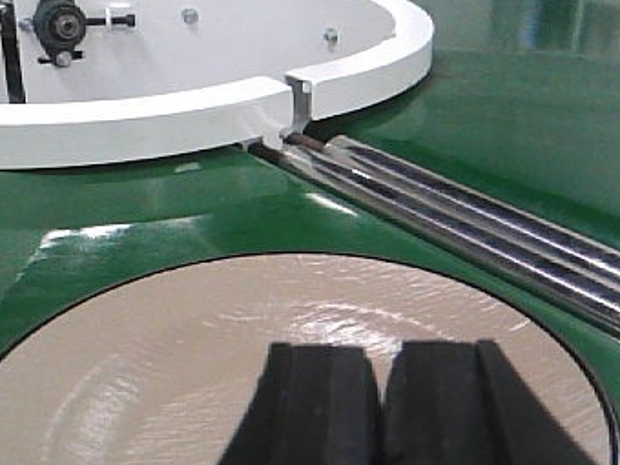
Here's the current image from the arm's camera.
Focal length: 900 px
Estimate the distance from the camera to pixel (x=256, y=20).
~110.7 centimeters
How far off is pixel (x=141, y=126) from whoever took this picture?
~62.5 centimeters
Which is further off, pixel (x=301, y=155) or pixel (x=212, y=28)?
Pixel (x=212, y=28)
